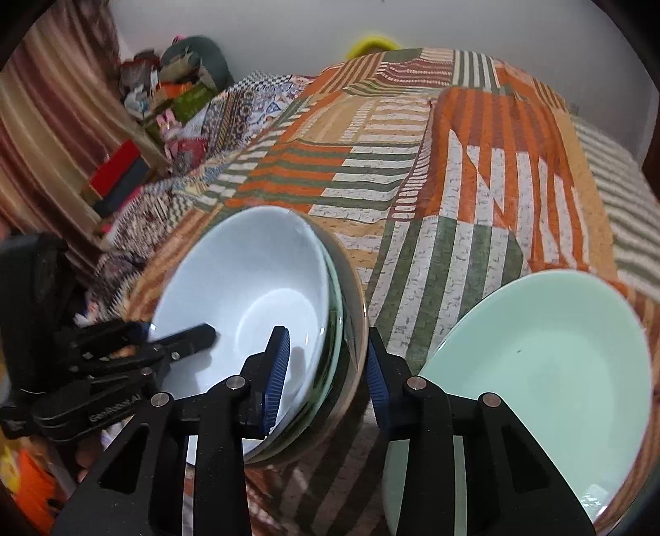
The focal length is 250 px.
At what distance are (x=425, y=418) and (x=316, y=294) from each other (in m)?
0.096

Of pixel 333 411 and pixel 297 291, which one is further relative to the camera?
pixel 297 291

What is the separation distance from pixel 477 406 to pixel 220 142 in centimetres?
90.7

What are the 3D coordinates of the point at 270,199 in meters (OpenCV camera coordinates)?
(-0.053, -0.075, 0.245)

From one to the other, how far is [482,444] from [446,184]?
0.164 meters

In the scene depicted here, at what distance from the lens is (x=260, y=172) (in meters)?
0.278

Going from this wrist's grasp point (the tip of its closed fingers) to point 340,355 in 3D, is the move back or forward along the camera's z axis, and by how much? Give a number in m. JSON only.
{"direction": "back", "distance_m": 0.029}

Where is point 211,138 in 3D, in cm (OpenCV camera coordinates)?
(-37.9, -46.4, 72.3)

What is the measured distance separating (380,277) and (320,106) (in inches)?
12.99

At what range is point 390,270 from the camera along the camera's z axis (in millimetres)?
159

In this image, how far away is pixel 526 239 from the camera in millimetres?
126

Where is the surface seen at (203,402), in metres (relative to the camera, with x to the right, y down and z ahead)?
(-0.037, 0.040, 0.065)

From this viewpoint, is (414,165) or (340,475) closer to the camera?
(340,475)

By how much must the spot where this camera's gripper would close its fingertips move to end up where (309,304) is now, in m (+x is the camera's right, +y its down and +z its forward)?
(-0.009, -0.019, 0.022)

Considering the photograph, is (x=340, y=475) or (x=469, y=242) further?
(x=469, y=242)

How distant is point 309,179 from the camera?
246mm

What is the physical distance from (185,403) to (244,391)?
22 mm

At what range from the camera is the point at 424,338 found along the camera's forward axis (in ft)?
0.426

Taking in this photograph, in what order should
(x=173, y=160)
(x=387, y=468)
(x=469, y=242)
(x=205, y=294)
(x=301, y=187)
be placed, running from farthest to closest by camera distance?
(x=173, y=160) → (x=301, y=187) → (x=205, y=294) → (x=469, y=242) → (x=387, y=468)

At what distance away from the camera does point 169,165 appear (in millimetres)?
822

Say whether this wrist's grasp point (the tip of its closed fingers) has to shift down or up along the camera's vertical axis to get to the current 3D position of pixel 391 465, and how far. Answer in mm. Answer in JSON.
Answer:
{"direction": "down", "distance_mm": 55}

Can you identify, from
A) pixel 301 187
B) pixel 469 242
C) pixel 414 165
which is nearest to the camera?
pixel 469 242

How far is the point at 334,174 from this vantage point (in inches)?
9.39

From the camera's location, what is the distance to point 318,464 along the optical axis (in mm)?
115

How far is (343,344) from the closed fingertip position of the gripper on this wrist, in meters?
0.028

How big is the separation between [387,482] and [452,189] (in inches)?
7.17

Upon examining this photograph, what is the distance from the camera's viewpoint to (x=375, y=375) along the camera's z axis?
0.090 meters
